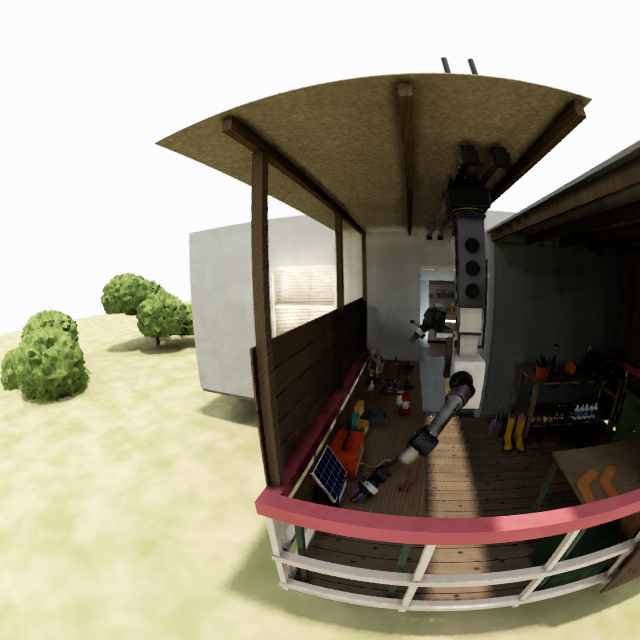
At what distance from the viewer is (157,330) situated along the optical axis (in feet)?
29.535

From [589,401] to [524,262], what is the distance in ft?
7.865

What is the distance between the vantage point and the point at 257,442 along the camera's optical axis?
409.1cm

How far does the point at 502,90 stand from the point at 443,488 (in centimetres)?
286.0

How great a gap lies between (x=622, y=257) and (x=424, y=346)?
3.406m

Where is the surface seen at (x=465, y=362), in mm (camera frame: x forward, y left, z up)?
(1313, -756, -221)

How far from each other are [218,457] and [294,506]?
10.361 feet

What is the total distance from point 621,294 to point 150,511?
6789mm

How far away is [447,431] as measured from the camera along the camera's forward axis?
3.134 meters

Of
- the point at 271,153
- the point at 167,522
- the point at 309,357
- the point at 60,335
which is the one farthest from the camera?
the point at 60,335

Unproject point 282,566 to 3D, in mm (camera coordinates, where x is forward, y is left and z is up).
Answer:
(1162, 215, -1413)

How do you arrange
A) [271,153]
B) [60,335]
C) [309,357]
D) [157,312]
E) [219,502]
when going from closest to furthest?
[271,153] < [309,357] < [219,502] < [60,335] < [157,312]

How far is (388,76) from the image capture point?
557 millimetres

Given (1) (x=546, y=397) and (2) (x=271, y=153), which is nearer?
(2) (x=271, y=153)

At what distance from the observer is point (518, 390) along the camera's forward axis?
9.958 feet

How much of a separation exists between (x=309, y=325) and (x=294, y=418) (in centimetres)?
55.3

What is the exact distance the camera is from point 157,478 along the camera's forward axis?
9.642 ft

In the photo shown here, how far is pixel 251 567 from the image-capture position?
1.824 metres

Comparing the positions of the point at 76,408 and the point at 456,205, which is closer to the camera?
the point at 456,205

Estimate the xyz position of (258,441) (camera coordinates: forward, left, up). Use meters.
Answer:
(4.121, 0.981, -1.938)

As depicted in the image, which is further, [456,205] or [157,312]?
[157,312]

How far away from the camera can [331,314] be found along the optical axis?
7.019 feet

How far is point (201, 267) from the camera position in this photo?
436.7 cm
